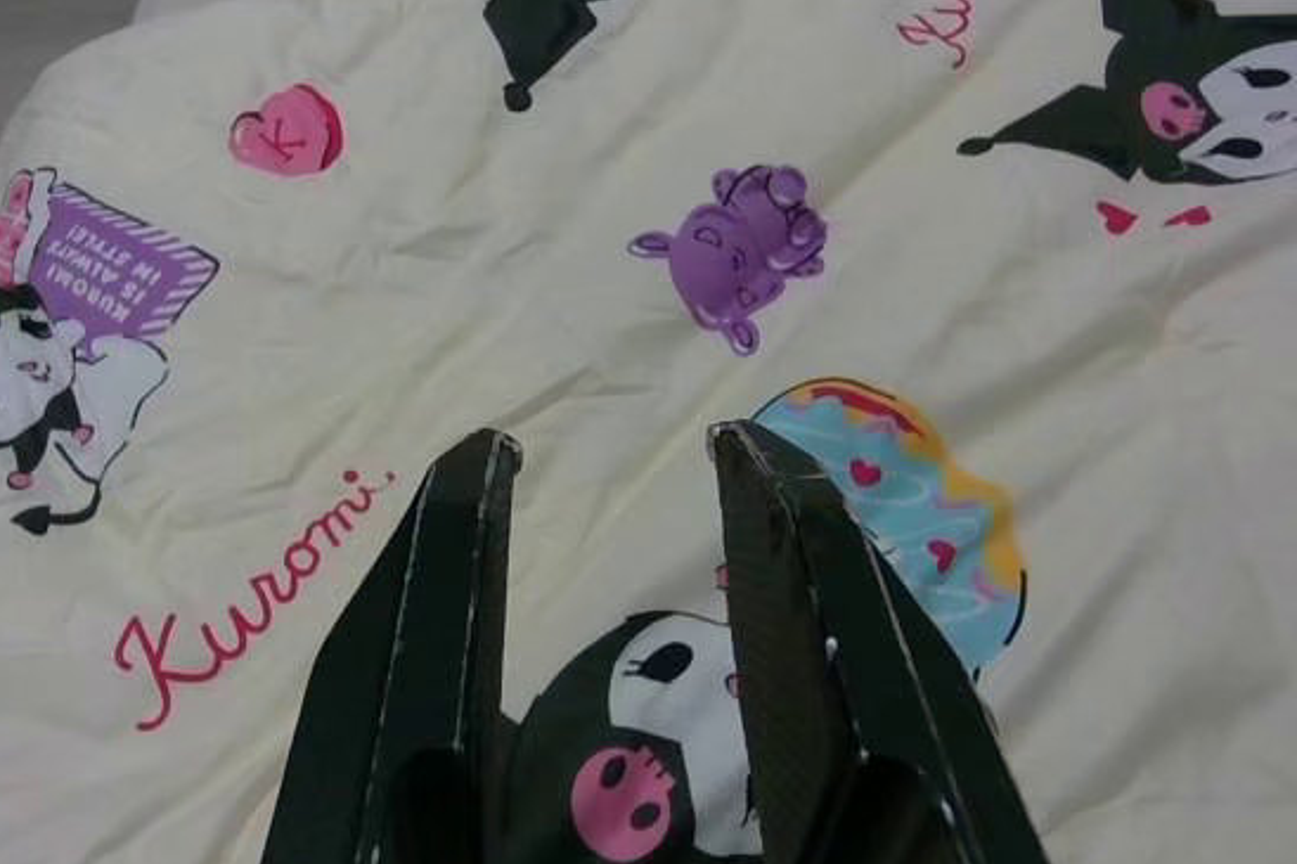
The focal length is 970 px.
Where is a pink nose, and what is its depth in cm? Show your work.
Location: (1168, 107)
Edges: (1147, 88), (1192, 133)
Apparent size = √((1192 − 1147)² + (133 − 88)²) = 64 px
Real size ≈ 3.6 cm
Depth = focal length × real size ÷ apparent size = 970 × 3.6 ÷ 64 = 54.6 cm
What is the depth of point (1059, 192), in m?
0.502
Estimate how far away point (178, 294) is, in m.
0.517
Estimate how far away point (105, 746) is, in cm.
38.7
